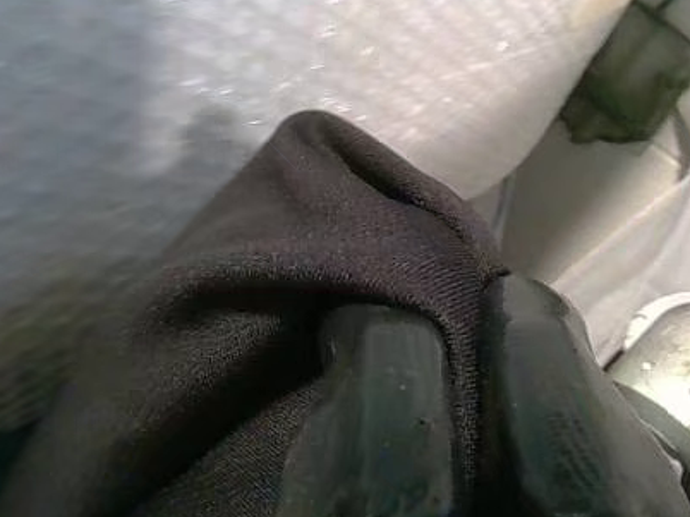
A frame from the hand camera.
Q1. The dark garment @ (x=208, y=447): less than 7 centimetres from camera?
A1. No

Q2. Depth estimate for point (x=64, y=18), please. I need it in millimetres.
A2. 125

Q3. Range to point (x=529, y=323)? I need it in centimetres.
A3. 7.6

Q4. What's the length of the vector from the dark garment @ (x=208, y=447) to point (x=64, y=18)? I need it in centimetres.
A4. 8.0

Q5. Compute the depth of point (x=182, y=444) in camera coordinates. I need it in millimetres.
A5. 101

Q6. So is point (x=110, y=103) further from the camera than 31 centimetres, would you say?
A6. No

